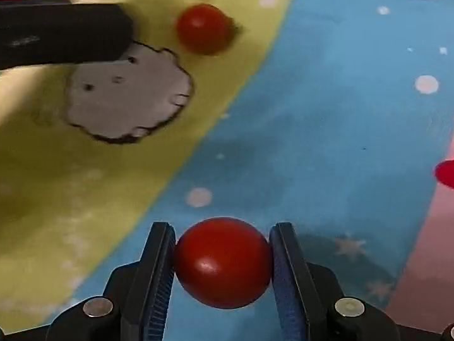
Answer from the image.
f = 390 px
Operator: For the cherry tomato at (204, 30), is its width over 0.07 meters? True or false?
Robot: false
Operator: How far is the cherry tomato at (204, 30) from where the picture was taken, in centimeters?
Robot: 23.1
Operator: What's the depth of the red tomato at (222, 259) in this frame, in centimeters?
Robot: 10.3
